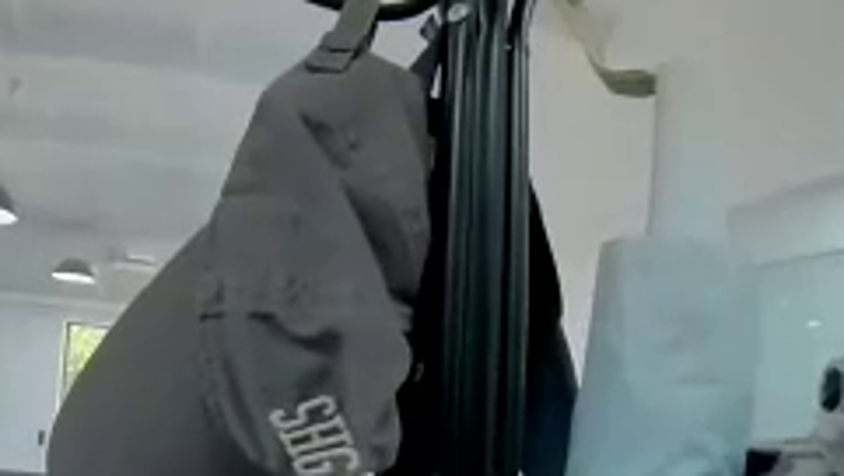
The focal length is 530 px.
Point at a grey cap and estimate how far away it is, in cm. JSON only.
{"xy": [260, 348], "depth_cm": 18.2}
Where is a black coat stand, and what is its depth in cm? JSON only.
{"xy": [471, 117], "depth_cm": 25.9}
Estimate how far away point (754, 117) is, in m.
2.652
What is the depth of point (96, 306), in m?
5.398
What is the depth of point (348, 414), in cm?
19.0
